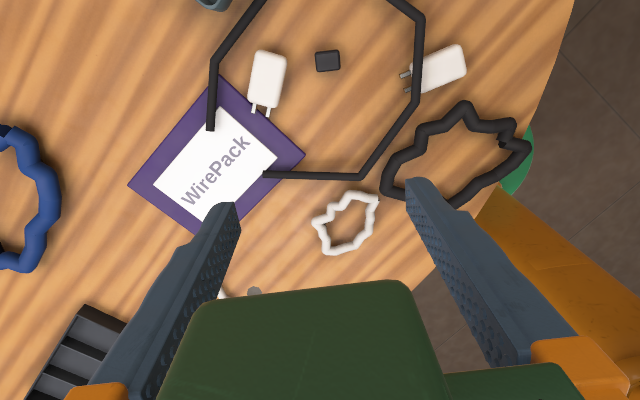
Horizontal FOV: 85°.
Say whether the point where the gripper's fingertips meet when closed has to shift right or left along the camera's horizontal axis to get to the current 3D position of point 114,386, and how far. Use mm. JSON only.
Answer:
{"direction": "left", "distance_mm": 44}

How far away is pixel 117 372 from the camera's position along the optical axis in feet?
0.27

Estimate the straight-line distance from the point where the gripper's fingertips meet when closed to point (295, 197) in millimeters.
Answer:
272

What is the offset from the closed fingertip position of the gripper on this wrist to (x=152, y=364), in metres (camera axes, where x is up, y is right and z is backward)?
(-0.036, -0.040, 0.086)

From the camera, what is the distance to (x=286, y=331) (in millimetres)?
43

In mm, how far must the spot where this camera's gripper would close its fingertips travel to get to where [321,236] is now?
281

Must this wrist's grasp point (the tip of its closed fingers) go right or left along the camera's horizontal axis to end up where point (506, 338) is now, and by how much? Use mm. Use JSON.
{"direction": "right", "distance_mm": 41}

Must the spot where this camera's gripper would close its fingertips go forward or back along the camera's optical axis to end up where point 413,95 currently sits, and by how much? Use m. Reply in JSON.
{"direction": "forward", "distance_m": 0.193}

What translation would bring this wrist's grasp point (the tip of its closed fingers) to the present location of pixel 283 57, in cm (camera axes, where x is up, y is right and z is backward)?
(14.8, -3.8, -18.8)

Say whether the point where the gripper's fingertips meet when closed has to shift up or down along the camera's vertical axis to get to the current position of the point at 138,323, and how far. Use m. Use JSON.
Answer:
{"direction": "down", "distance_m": 0.031}

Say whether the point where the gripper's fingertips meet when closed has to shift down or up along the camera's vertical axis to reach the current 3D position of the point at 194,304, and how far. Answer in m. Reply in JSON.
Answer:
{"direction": "down", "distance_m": 0.029}

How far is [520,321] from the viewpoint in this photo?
0.259ft

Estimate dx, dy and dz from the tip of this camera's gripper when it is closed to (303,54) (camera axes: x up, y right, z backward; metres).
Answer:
(0.156, -0.018, -0.201)

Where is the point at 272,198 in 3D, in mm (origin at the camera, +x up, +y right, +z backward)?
(2, -60, -439)

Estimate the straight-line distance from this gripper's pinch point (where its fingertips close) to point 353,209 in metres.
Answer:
0.28

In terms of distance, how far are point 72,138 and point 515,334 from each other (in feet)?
1.55

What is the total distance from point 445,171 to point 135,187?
377 millimetres

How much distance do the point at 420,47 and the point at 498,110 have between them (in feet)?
0.42

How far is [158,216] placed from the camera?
1.464 ft

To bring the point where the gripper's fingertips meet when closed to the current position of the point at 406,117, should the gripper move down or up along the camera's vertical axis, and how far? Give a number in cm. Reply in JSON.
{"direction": "up", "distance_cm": 9.0}
